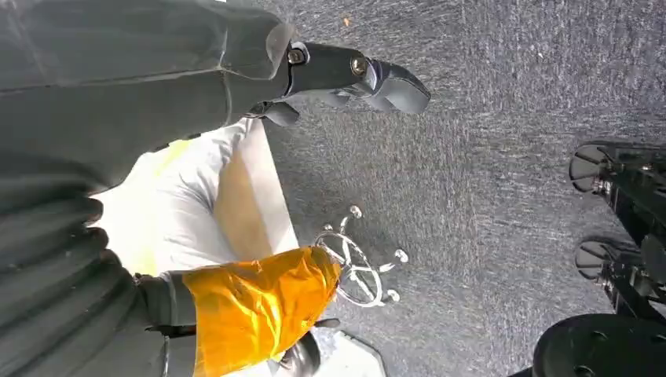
> Along the viewing direction, how far away is the spot at pixel column 238, row 177 in centimeters? Number only.
148.3
> Is the spot at pixel column 308, row 129 at less than 59 cm from the camera?
No
> Can you tell if the spot at pixel column 611, row 142 is more than 90 cm away from the camera?
No
> How far would I have to move to get from the spot at pixel column 238, row 177 to the spot at pixel column 580, row 350 in a straight line in centimeters? Number only.
140.4
> How far do you reckon the spot at pixel column 308, row 129 is from the spot at pixel column 140, row 240 in centimeters? Number only.
68.4
> What's the additional depth of the spot at pixel column 480, row 248 compared with the spot at pixel column 644, row 133 in centimeters? Number only.
36.5
> Is the spot at pixel column 140, row 240 at less than 70 cm from the camera?
No
